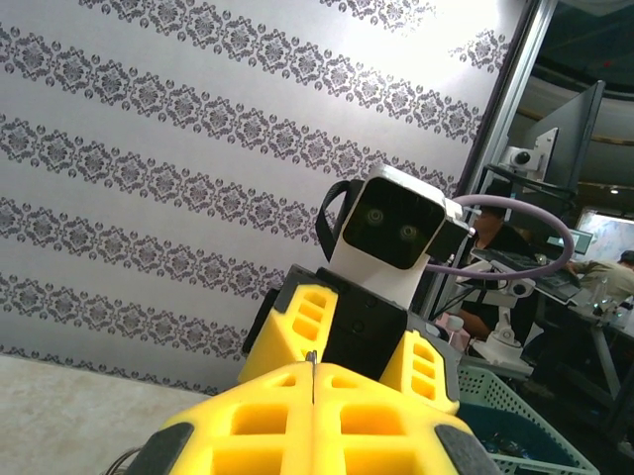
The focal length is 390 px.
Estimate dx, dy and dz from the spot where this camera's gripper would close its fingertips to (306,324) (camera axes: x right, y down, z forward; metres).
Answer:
(-0.002, 0.000, 0.067)

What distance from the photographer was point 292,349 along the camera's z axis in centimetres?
14.4

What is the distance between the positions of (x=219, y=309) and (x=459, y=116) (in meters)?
0.582

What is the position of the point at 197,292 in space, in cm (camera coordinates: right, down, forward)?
(-21.1, 9.7, 72.8)

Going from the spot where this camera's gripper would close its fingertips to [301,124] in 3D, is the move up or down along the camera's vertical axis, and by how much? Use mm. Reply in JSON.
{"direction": "up", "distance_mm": 241}

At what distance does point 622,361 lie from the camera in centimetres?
299.9

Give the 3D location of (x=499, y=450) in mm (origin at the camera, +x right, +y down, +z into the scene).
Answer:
(380, 422, 773)

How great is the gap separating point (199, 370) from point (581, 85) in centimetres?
439.2

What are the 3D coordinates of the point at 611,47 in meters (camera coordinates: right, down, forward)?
(2.476, -1.594, 3.171)

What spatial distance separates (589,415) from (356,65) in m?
3.596

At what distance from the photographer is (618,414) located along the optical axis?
290.8 centimetres

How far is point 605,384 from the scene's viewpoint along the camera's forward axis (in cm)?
303.0

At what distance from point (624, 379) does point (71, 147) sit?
3821 mm

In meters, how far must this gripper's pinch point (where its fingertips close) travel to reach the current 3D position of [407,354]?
0.088

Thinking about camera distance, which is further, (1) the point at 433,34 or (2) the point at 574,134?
(1) the point at 433,34

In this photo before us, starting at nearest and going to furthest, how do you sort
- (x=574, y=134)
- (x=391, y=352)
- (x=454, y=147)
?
(x=391, y=352), (x=574, y=134), (x=454, y=147)

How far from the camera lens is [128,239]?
69.2 cm

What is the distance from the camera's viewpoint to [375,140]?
0.717 meters

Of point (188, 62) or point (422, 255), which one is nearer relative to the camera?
point (422, 255)

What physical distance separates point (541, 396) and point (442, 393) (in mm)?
3763

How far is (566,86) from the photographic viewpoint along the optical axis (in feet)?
11.957

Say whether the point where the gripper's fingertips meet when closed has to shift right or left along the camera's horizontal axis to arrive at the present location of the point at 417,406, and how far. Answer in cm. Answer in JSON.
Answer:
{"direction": "right", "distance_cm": 1.9}

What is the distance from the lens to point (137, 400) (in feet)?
2.059

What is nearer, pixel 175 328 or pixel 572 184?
pixel 572 184

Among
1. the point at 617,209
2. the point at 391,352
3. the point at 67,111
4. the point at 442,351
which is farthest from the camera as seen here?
the point at 617,209

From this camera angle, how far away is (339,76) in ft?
2.241

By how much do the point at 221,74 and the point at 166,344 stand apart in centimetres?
50.2
